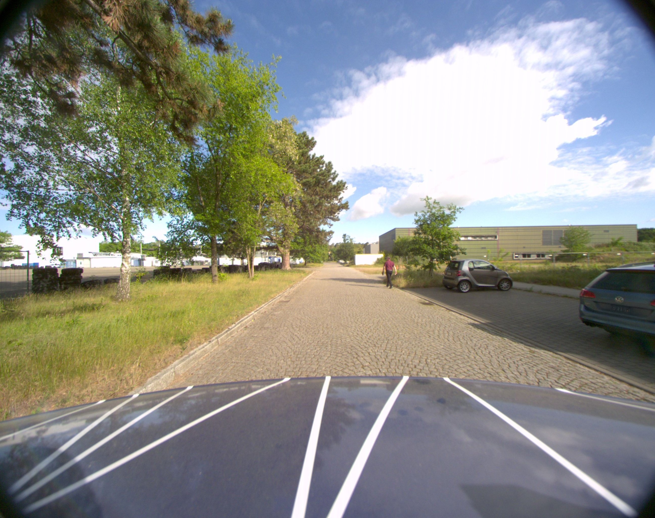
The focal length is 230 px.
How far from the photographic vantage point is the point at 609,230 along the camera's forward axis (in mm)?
64670

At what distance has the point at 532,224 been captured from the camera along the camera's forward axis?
64.9m

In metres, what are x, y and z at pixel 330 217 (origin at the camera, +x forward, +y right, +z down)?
(28.98, 0.16, -5.51)

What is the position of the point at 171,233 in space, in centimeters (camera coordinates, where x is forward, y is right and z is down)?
(1357, -930, -167)

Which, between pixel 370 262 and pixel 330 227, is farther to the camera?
pixel 370 262

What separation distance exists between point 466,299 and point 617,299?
19.0 feet

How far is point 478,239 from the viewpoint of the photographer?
65.2 metres

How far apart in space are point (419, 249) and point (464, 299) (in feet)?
16.9

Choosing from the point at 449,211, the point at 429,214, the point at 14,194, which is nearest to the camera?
the point at 14,194

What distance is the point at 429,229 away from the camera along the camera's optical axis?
14.4 metres

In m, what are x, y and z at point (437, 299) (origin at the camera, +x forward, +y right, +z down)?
(9.84, 4.65, 1.64)

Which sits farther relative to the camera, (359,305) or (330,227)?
(330,227)

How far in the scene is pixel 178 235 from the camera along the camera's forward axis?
12.7 metres

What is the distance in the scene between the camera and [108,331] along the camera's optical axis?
400 centimetres

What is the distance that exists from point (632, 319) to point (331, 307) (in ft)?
21.5

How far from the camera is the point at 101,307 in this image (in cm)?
718

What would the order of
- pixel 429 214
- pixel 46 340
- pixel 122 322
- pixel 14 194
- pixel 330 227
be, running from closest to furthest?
pixel 46 340 → pixel 122 322 → pixel 14 194 → pixel 429 214 → pixel 330 227

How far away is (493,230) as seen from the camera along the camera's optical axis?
6510 cm

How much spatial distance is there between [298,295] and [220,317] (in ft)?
18.7

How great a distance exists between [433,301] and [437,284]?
13.3 feet

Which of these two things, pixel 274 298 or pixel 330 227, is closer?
pixel 274 298

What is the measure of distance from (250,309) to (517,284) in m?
14.4

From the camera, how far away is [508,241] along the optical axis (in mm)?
65164
